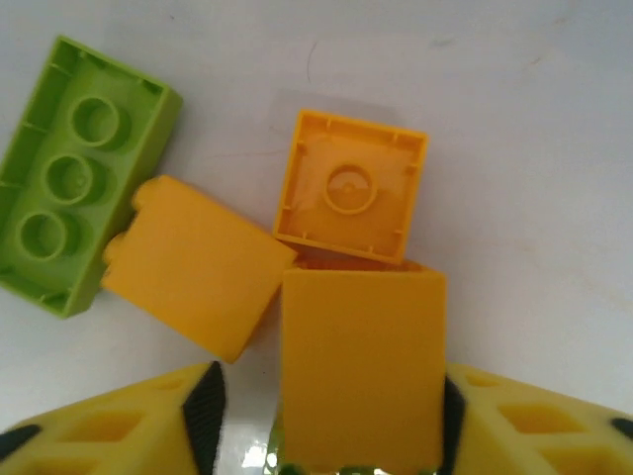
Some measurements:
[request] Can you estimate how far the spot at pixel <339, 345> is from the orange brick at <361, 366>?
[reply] The estimated distance from the spot at pixel <339, 345> to the orange brick at <361, 366> is 0.6 cm.
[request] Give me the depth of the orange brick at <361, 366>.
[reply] The range from the camera to the orange brick at <361, 366> is 7.3 cm.
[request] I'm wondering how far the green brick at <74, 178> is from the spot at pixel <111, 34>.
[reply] The actual distance between the spot at pixel <111, 34> and the green brick at <74, 178> is close to 4.3 cm.
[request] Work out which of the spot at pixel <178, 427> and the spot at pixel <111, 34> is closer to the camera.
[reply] Out of the spot at pixel <178, 427> and the spot at pixel <111, 34>, closest to the camera is the spot at pixel <178, 427>.
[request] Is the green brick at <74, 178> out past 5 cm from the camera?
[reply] Yes.
